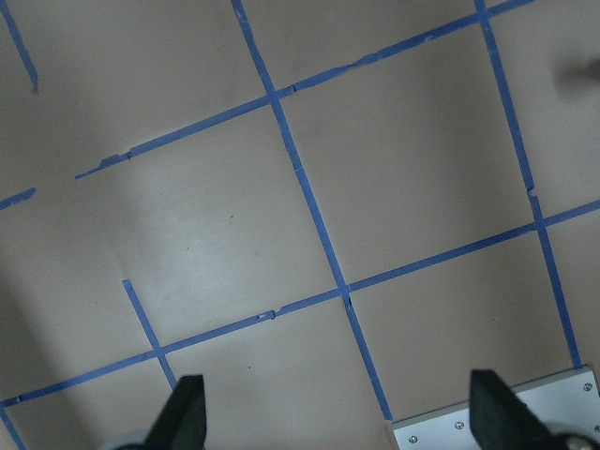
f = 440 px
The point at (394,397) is 0.0 inches above the table.
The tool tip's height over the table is 14.1 inches.
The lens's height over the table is 19.8 inches.
